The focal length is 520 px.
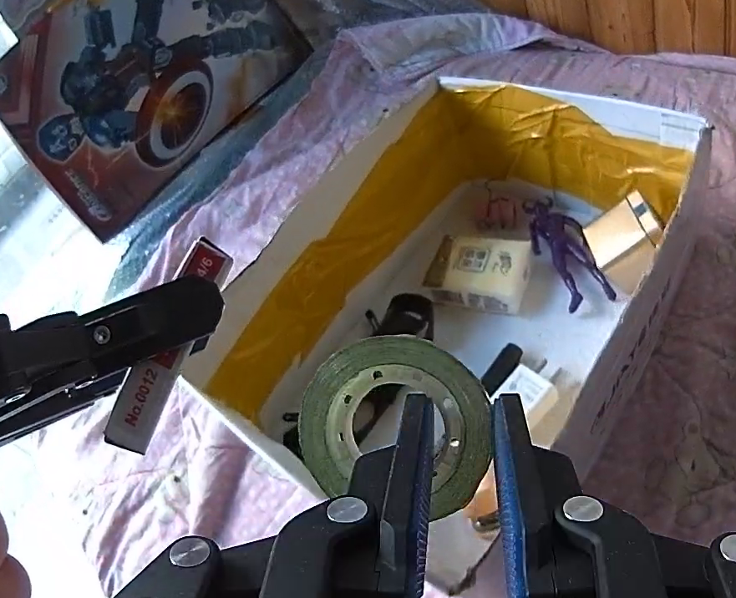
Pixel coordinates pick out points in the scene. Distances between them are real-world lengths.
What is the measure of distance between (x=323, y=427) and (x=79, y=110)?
0.704 metres

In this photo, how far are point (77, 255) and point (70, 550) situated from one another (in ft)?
1.497

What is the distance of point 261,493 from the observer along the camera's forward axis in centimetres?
35.8

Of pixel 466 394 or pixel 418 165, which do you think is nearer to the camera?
pixel 466 394

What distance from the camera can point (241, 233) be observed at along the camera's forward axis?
0.572 meters

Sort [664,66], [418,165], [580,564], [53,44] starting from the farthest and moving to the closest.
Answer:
[53,44] → [664,66] → [418,165] → [580,564]

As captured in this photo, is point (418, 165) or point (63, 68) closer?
point (418, 165)

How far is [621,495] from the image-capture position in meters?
0.259

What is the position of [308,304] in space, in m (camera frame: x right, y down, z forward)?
(-0.044, 0.004, 0.381)

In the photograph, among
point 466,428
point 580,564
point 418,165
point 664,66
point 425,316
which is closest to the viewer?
point 580,564

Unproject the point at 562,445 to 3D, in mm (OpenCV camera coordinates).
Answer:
(75, 59, 187)

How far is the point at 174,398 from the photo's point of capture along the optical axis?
0.452m

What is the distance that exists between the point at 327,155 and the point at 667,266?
0.431m

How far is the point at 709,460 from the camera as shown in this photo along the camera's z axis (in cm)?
24.8

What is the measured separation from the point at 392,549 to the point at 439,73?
2.129ft

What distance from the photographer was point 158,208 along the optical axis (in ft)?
2.082

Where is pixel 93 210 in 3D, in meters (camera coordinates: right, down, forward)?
(-0.401, -0.119, 0.663)

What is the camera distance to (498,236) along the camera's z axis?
0.426 meters

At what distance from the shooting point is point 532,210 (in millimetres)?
413

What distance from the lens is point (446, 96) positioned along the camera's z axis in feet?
1.315

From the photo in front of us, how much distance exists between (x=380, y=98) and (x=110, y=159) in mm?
396

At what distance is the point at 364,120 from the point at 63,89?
0.443 metres
